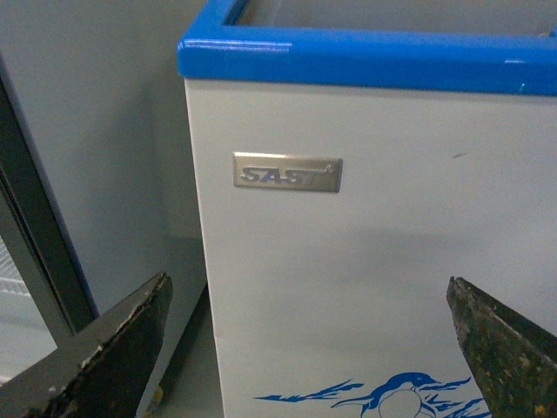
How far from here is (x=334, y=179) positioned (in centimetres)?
23.1

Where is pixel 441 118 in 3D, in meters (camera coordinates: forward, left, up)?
(0.201, -0.095, 0.056)

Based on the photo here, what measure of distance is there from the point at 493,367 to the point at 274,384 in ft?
1.019

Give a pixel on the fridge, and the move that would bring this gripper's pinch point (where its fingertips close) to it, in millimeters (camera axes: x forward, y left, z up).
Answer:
[392, 279], offset (168, -80, -29)

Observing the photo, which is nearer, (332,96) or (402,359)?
(332,96)

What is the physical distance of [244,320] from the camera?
1.021 feet

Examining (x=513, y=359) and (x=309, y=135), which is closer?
(x=513, y=359)

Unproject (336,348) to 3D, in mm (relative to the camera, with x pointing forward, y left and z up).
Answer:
(318, -53, -123)

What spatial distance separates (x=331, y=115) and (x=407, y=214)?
89 mm

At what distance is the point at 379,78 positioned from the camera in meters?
0.191

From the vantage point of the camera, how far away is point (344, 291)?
280 mm

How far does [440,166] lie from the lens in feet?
0.714

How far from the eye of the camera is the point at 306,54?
7.47 inches

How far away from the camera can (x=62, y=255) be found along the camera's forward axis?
41.7 cm

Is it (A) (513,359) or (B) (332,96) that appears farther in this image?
(B) (332,96)

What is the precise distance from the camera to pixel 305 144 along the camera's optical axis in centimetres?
22.0

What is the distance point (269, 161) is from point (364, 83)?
75 mm

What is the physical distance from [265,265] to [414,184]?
4.95 inches
